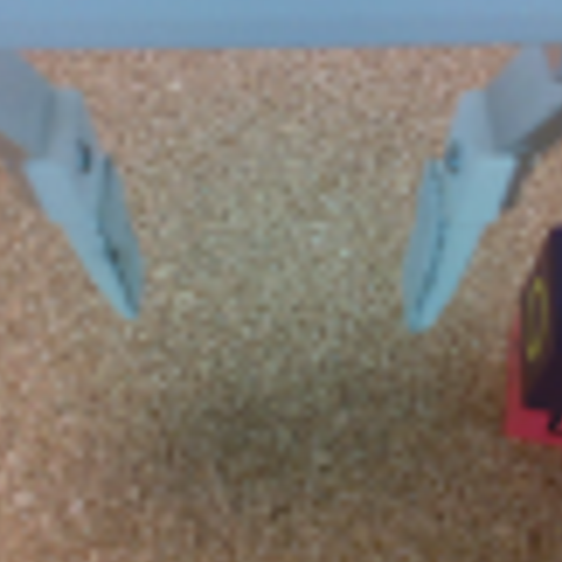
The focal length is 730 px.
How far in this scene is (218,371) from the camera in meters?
0.242

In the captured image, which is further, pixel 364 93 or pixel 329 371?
pixel 364 93

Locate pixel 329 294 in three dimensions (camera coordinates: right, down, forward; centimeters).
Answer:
(1.7, 0.5, 25.6)

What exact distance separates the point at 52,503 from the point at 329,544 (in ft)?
0.276

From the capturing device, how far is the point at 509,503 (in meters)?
0.213

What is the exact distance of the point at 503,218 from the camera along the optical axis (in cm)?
26.9

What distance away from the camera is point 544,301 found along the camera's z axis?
177 mm

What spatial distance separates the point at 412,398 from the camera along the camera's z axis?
0.763 feet

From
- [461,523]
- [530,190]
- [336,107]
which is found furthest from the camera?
[336,107]

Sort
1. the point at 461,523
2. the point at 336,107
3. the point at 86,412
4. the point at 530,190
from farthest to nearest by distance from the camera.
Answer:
the point at 336,107, the point at 530,190, the point at 86,412, the point at 461,523

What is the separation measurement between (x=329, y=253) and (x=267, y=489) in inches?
3.48

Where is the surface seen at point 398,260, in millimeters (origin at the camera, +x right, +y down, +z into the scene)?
(42, -8, 262)

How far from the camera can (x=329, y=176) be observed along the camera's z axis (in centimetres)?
28.4

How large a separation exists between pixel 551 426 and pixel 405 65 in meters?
0.172

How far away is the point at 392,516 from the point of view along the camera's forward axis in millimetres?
213

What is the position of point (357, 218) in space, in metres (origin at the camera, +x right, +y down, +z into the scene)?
(0.029, -0.023, 0.273)

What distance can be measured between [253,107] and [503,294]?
130mm

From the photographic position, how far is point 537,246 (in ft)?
0.855

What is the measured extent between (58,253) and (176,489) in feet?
0.337

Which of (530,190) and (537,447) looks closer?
(537,447)

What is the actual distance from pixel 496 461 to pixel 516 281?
0.217ft

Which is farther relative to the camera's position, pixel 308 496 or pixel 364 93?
pixel 364 93

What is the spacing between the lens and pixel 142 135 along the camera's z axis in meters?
0.302
